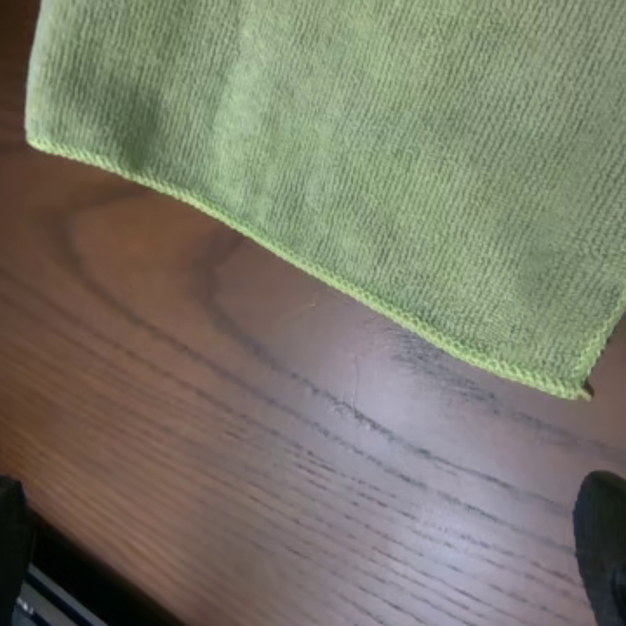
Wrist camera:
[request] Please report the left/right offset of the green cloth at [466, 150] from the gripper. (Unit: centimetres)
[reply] right by 5 centimetres
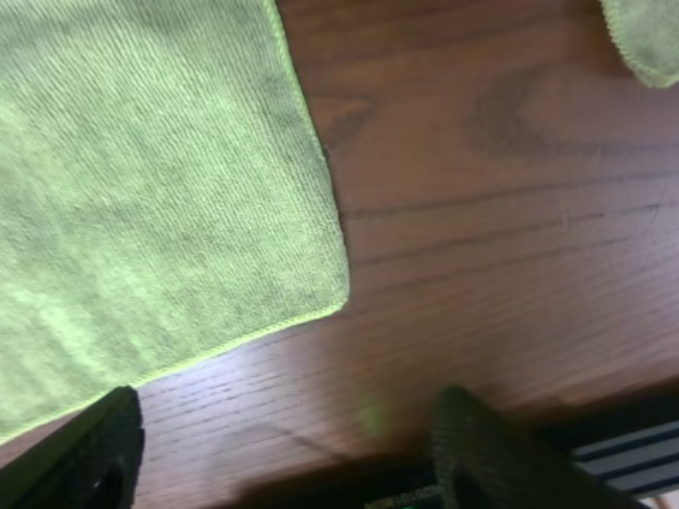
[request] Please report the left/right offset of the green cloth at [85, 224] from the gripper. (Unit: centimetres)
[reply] left by 9 centimetres
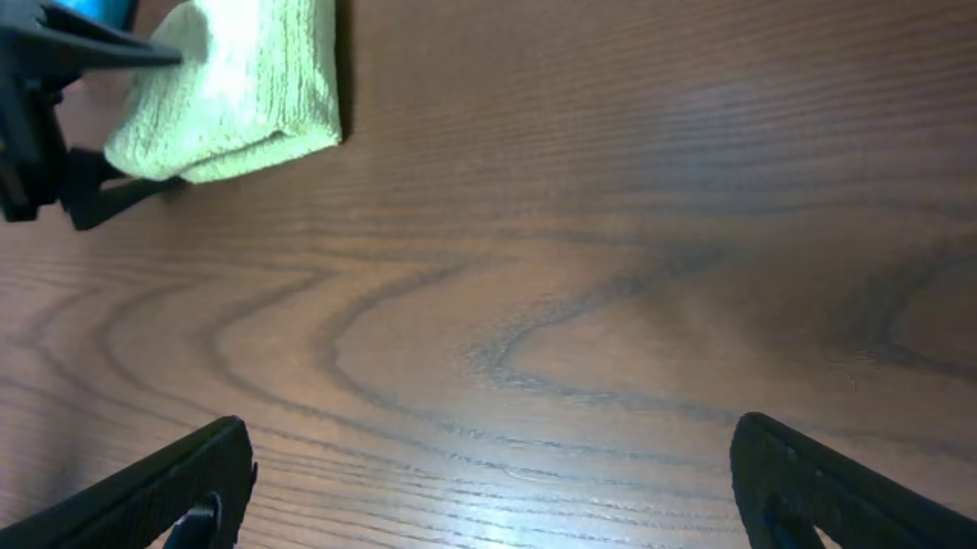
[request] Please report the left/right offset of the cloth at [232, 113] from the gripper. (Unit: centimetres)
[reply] left by 14 centimetres
